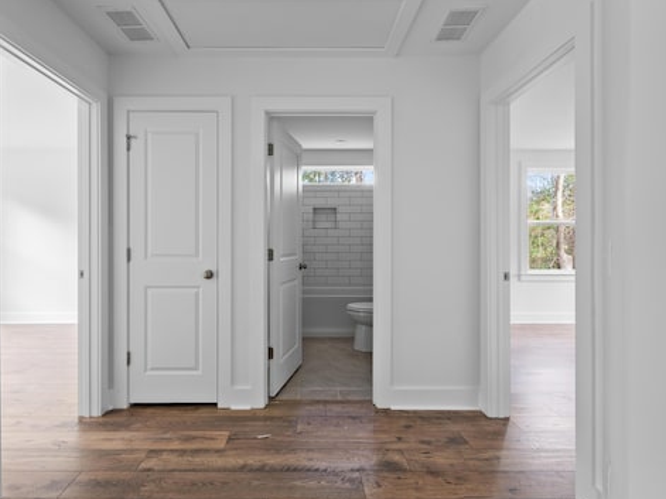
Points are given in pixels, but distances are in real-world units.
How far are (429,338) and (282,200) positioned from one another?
139cm

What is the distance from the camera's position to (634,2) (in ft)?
0.75

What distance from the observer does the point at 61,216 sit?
6.73m

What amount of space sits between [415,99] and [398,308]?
134 centimetres

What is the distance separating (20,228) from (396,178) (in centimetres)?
546

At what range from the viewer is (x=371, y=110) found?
3.44 metres

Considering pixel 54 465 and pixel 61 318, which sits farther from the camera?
pixel 61 318

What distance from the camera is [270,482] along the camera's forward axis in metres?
2.36

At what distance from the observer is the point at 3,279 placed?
21.8ft

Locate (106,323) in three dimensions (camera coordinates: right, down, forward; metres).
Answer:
(-1.42, 0.46, 3.31)

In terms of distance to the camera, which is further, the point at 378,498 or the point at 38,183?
the point at 38,183

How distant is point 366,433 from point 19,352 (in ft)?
12.1

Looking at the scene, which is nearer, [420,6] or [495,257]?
[420,6]

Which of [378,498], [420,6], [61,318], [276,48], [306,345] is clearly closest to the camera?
[378,498]

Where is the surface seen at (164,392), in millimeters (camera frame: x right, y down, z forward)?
(-1079, 914, 3414)

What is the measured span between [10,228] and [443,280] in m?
5.79

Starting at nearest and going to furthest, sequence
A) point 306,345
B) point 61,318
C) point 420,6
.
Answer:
point 420,6, point 306,345, point 61,318

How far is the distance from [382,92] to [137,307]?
2.08 meters

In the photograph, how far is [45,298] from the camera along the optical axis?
6.65 m

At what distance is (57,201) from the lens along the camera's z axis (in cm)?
674

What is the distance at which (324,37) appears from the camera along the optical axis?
3.09 m

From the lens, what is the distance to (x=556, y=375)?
4.31 metres

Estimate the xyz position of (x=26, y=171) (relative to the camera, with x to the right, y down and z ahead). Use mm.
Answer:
(-3939, -998, 6709)
